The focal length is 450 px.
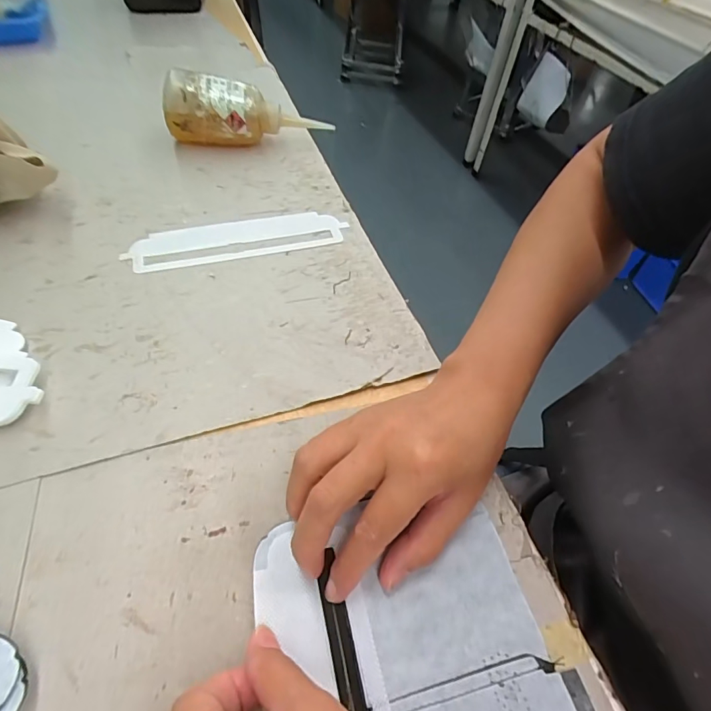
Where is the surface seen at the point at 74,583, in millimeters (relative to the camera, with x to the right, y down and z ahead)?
(-140, 114, 224)

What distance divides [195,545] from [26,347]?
7.31 inches

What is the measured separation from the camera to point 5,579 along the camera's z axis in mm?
224

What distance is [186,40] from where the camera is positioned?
0.676 meters

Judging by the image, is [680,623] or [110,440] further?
[110,440]

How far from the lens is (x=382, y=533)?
211 millimetres

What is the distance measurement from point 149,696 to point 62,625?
0.055m

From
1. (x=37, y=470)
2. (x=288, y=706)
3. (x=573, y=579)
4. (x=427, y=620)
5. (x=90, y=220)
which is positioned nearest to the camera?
(x=288, y=706)

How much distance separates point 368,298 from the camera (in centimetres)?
35.9

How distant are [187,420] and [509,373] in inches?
7.83

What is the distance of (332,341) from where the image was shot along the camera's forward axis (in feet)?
1.078

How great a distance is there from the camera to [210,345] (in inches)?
12.58

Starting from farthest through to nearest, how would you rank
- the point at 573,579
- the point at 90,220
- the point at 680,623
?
the point at 90,220 → the point at 573,579 → the point at 680,623

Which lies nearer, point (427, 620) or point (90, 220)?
point (427, 620)

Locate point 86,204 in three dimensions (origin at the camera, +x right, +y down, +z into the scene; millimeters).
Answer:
(-245, -137, 408)

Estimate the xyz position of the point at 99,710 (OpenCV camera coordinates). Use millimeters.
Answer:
(-112, 155, 196)

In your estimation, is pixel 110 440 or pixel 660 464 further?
pixel 110 440

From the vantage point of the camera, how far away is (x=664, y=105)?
261mm

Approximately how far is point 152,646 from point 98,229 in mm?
329

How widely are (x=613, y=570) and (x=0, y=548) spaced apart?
312mm

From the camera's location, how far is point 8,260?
14.02 inches

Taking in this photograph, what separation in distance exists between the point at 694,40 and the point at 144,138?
140.2 cm

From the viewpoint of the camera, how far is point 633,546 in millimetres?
219
